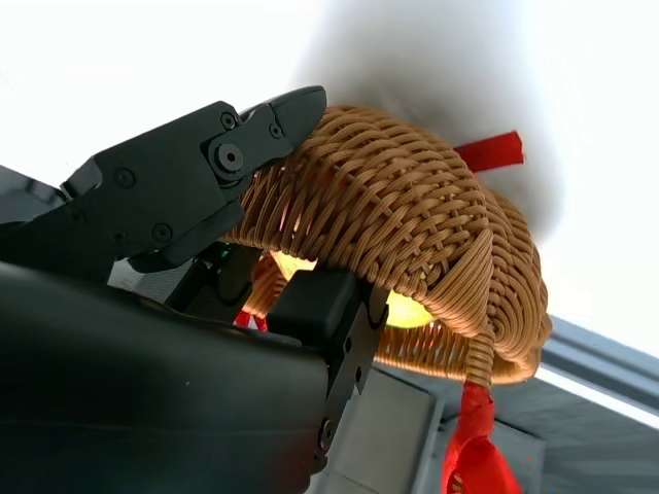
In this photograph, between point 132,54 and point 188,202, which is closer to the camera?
point 188,202

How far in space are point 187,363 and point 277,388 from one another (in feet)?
0.07

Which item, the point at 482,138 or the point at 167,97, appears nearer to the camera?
the point at 482,138

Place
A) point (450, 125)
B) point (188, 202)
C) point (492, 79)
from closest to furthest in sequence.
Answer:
point (188, 202), point (492, 79), point (450, 125)

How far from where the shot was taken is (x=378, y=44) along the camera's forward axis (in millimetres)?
193

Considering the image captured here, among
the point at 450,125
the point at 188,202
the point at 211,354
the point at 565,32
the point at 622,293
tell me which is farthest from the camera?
the point at 622,293

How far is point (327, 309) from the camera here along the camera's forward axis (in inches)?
4.04

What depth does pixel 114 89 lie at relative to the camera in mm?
312

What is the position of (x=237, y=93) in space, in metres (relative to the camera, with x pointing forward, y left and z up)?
(0.258, 0.061, 0.100)

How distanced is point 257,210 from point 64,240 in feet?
0.19

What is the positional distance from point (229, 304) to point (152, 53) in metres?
0.21

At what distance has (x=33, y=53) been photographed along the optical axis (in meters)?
0.32

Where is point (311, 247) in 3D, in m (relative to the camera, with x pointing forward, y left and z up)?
(0.118, 0.006, 0.001)

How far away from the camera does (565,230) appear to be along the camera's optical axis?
0.24m

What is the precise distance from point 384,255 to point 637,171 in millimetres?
156

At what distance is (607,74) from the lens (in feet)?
0.53

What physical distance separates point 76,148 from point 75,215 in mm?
437

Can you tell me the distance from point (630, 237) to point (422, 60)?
6.08 inches

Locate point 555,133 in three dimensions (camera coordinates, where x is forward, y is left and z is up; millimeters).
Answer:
(193, -107, 56)

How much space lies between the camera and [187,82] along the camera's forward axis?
27.0 centimetres

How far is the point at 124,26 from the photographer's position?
0.25 metres

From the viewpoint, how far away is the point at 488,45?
0.17 meters

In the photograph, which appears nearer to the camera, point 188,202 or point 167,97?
point 188,202
